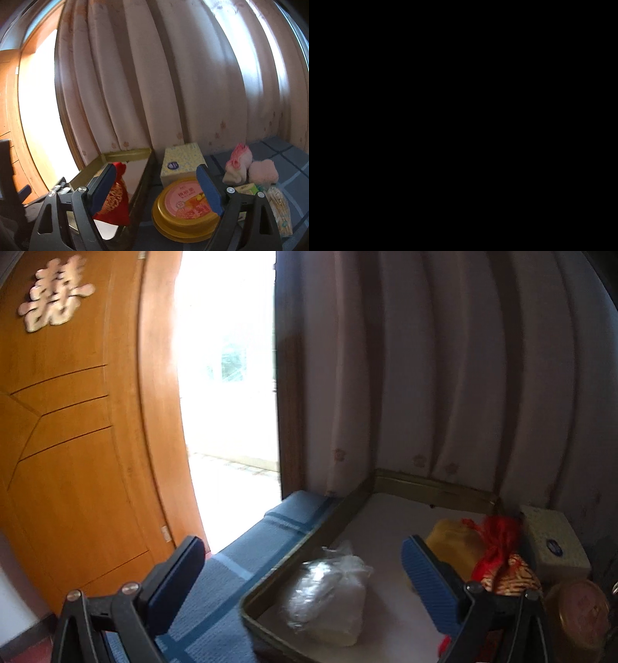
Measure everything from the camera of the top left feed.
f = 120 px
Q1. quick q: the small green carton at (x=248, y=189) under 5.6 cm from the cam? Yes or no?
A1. no

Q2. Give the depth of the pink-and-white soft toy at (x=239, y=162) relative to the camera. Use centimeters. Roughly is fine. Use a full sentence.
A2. The pink-and-white soft toy at (x=239, y=162) lies at roughly 18 cm from the camera.

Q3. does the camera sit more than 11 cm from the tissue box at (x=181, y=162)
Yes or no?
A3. yes

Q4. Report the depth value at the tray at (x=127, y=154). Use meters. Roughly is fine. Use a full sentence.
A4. The distance from the camera to the tray at (x=127, y=154) is 0.37 m.

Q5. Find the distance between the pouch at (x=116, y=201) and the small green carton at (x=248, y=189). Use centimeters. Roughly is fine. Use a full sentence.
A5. Measured point to point, the pouch at (x=116, y=201) and the small green carton at (x=248, y=189) are 20 cm apart.

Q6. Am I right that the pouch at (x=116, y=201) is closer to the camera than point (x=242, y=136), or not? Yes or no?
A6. yes

